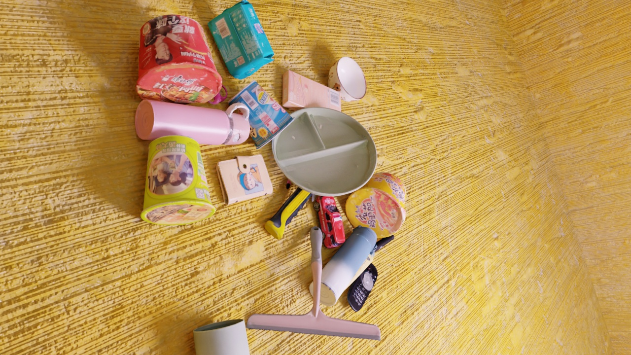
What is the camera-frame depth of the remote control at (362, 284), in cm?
104.3
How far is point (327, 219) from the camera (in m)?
0.984
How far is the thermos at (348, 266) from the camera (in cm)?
99.6
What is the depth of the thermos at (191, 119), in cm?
79.0
